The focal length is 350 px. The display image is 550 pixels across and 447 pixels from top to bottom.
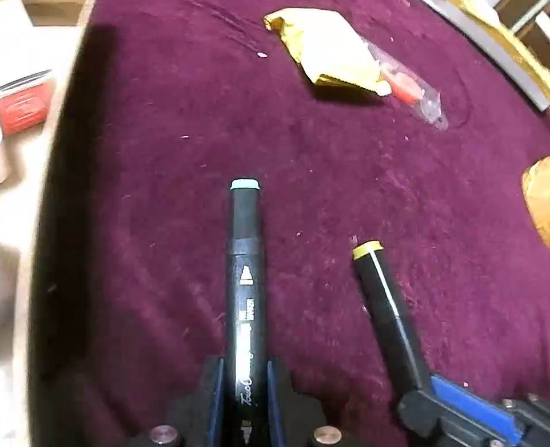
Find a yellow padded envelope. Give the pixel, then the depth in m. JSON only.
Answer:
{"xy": [322, 48], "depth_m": 0.207}

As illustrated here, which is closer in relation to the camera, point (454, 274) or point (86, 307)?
point (86, 307)

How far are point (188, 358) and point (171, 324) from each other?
0.048 feet

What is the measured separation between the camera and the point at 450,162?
0.824 ft

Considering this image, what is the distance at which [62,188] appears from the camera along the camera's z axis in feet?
0.43

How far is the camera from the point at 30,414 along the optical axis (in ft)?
0.22

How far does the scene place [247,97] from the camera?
19.4 centimetres

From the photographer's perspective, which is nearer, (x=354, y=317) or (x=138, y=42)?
(x=354, y=317)

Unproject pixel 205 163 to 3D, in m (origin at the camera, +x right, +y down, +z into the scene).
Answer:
(-0.032, -0.029, 0.163)

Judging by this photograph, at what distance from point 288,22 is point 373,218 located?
14.4 cm

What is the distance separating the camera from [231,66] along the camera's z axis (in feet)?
0.66

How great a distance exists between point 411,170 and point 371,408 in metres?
0.15

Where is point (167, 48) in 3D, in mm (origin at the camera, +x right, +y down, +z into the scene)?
(-62, -109, 190)

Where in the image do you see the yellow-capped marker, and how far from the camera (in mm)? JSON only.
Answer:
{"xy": [389, 311], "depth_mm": 154}

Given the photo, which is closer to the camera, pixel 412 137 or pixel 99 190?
pixel 99 190

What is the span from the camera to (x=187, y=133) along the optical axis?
0.548 feet

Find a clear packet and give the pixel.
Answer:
(409, 88)

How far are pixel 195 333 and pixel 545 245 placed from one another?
0.35 metres

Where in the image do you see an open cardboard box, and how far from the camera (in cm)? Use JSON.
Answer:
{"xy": [37, 217], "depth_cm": 8.6}

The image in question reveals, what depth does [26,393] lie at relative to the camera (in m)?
0.07

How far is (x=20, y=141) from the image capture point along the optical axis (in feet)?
0.41
